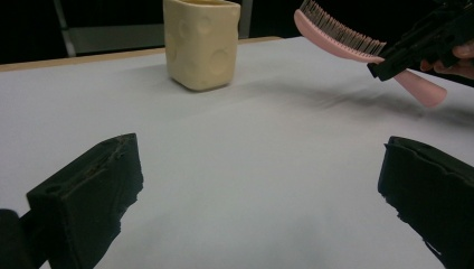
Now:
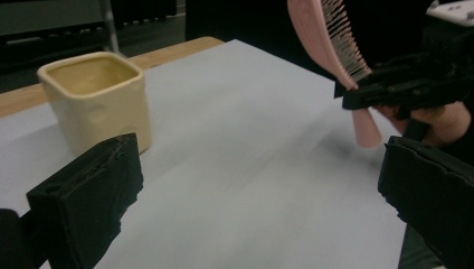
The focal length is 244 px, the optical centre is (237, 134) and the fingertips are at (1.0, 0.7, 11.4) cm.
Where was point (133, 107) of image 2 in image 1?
[228, 31]
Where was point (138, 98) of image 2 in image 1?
[233, 24]
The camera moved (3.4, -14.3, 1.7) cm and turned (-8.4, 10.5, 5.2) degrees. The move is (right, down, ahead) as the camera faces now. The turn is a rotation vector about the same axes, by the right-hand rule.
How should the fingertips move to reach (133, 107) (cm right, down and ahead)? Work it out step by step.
In image 1: (228, 31)
Lens distortion: small
Without the rotation = (228, 31) rotated by (8.4, -10.5, -5.2) degrees = (168, -15)
Parallax in y = -15 - 107 = -122 px
Pixels from centre = -15 - 134 = -149 px
Depth = (focal length * move down - pixels from centre * move ahead) / parallax = (244 * (-14.3) - (-149) * 1.7) / (-122) = (-3489.2 - (-253.3)) / (-122) = -3235.9 / (-122) = 26.5 cm
Right of the camera = (x - centre x) * depth / focal length = (133 - 237) * 26.5 / 244 = -11.3 cm
Down from the camera = (y - centre y) * depth / focal length = (107 - 134) * 26.5 / 244 = -2.9 cm
From the fingertips = (right, down, depth) - fingertips = (-11.3, -2.9, 26.5) - (1.0, 0.7, 11.4) = (-12.3, -3.6, 15.1) cm
If I closed now, would that point be between the fingertips? no
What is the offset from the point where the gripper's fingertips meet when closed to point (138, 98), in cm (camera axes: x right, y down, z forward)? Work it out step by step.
In image 1: (233, 24)
Lens distortion: small
Without the rotation = (233, 24) rotated by (8.4, -10.5, -5.2) degrees = (172, -23)
Parallax in y = -23 - 98 = -121 px
Pixels from centre = -23 - 134 = -157 px
Depth = (focal length * move down - pixels from centre * move ahead) / parallax = (244 * (-14.3) - (-157) * 1.7) / (-121) = (-3489.2 - (-266.9)) / (-121) = -3222.3 / (-121) = 26.6 cm
Right of the camera = (x - centre x) * depth / focal length = (138 - 237) * 26.6 / 244 = -10.8 cm
Down from the camera = (y - centre y) * depth / focal length = (98 - 134) * 26.6 / 244 = -3.9 cm
From the fingertips = (right, down, depth) - fingertips = (-10.8, -3.9, 26.6) - (1.0, 0.7, 11.4) = (-11.8, -4.6, 15.2) cm
If I closed now, would that point be between the fingertips? no
